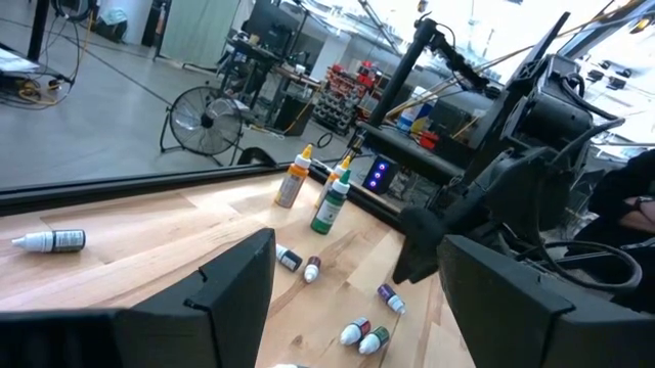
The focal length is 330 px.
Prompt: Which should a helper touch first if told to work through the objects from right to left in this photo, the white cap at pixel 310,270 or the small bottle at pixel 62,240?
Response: The white cap.

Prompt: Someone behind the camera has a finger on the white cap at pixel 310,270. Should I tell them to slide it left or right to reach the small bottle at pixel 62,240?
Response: Left.

